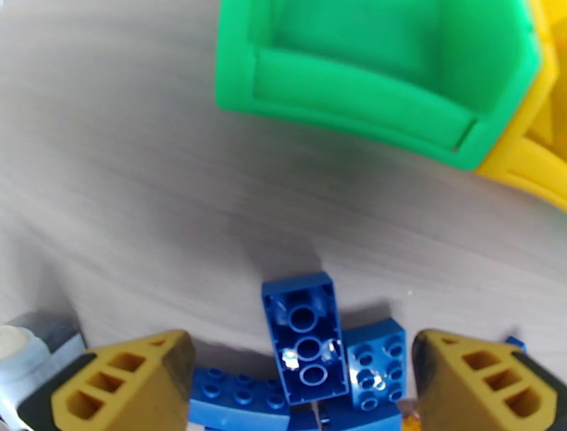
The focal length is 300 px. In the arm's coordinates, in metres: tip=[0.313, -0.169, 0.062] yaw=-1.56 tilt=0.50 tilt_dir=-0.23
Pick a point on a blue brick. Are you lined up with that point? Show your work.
Blue brick: at (300, 304)
Going straight down, the gripper lands at: (290, 316)
Gap right in the image ≈ 0.004 m
Gap up in the image ≈ 0.006 m
Image right, in the arm's axes = (cos(yaw), sin(yaw)) = (cos(-1.56), sin(-1.56)) = (0.011, -1.000)
Image up, in the arm's axes = (-sin(yaw), cos(yaw)) = (1.000, 0.011)
Move = gap right × image right + gap up × image up = 0.004 × (0.011, -1.000) + 0.006 × (1.000, 0.011) = (0.006, -0.004) m
Goal = tip + move = (0.313, -0.169) + (0.006, -0.004) = (0.319, -0.173) m
Length of the move = √(0.006² + (-0.004)²) = 0.007 m
Lined up (within 0.02 m)? 0.007 < 0.02, so yes
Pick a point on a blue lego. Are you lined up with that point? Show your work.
Blue lego: at (375, 346)
Going straight down, the gripper lands at: (290, 316)
Gap right in the image ≈ 0.042 m
Gap up in the image ≈ -0.019 m
Image right, in the arm's axes = (cos(yaw), sin(yaw)) = (cos(-1.56), sin(-1.56)) = (0.011, -1.000)
Image up, in the arm's axes = (-sin(yaw), cos(yaw)) = (1.000, 0.011)
Move = gap right × image right + gap up × image up = 0.042 × (0.011, -1.000) + (-0.019) × (1.000, 0.011) = (-0.019, -0.042) m
Goal = tip + move = (0.313, -0.169) + (-0.019, -0.042) = (0.294, -0.211) m
Length of the move = √((-0.019)² + (-0.042)²) = 0.046 m
Lined up (within 0.02 m)? 0.046 ≥ 0.02, so no
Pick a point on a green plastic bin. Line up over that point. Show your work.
Green plastic bin: at (429, 78)
Going straight down, the gripper lands at: (290, 316)
Gap right in the image ≈ 0.081 m
Gap up in the image ≈ 0.123 m
Image right, in the arm's axes = (cos(yaw), sin(yaw)) = (cos(-1.56), sin(-1.56)) = (0.011, -1.000)
Image up, in the arm's axes = (-sin(yaw), cos(yaw)) = (1.000, 0.011)
Move = gap right × image right + gap up × image up = 0.081 × (0.011, -1.000) + 0.123 × (1.000, 0.011) = (0.124, -0.080) m
Goal = tip + move = (0.313, -0.169) + (0.124, -0.080) = (0.437, -0.249) m
Length of the move = √(0.124² + (-0.080)²) = 0.148 m
Lined up to begin with (within 0.02 m)? 0.148 ≥ 0.02, so no
